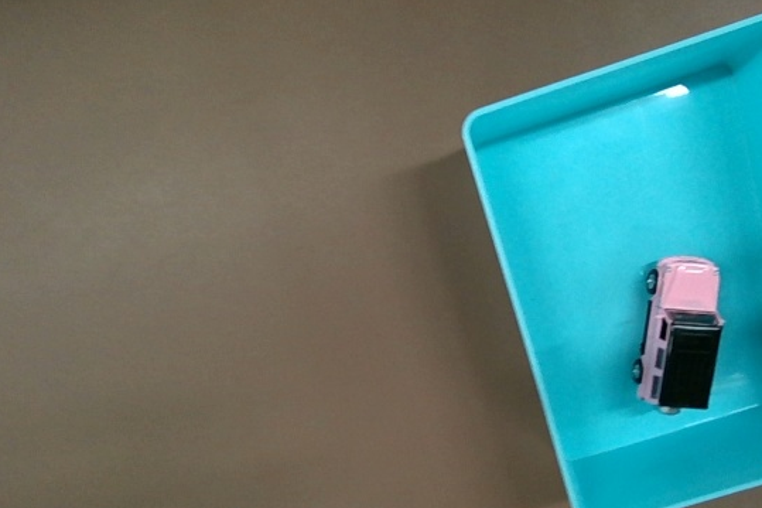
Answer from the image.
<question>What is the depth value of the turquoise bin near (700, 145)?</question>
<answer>Estimated at 45.6 centimetres.</answer>
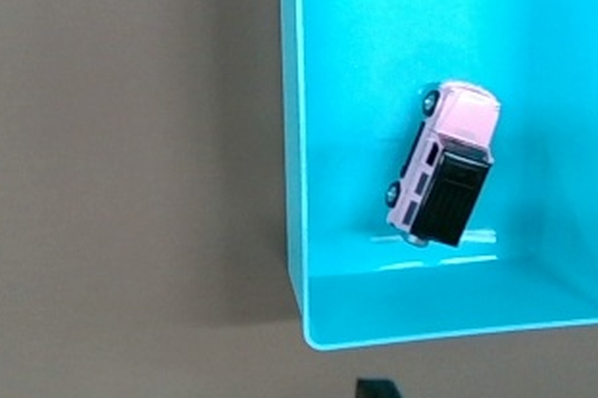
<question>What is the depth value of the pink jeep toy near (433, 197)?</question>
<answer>Estimated at 56.6 centimetres.</answer>
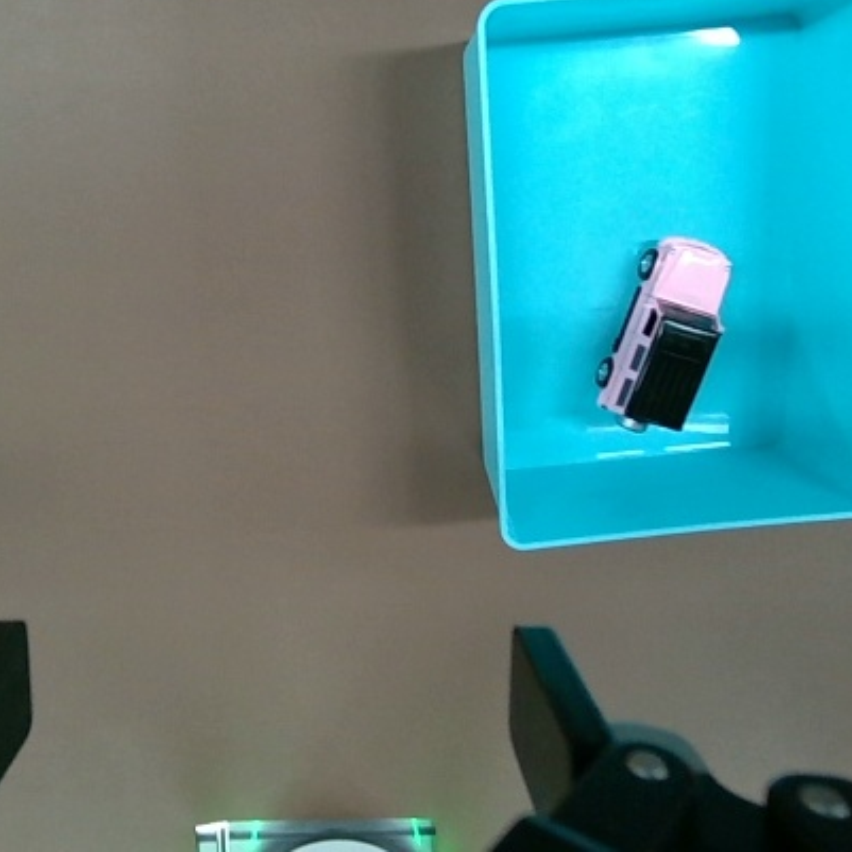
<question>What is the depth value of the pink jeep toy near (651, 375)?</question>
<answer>Estimated at 53.4 centimetres.</answer>
